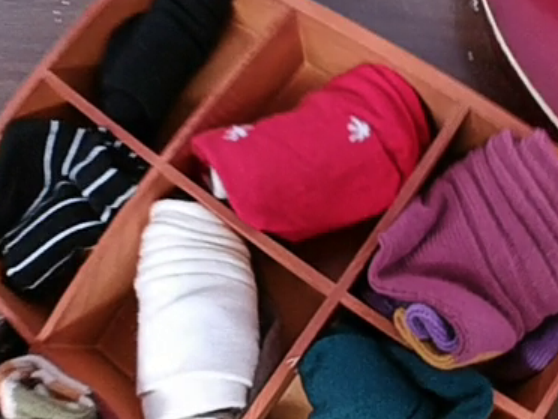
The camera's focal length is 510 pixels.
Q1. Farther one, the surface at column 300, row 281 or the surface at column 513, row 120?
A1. surface at column 300, row 281

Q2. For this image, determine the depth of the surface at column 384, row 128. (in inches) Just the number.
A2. 7.2

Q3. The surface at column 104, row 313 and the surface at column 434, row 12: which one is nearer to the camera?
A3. surface at column 104, row 313

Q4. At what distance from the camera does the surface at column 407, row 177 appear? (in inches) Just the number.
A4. 7.5

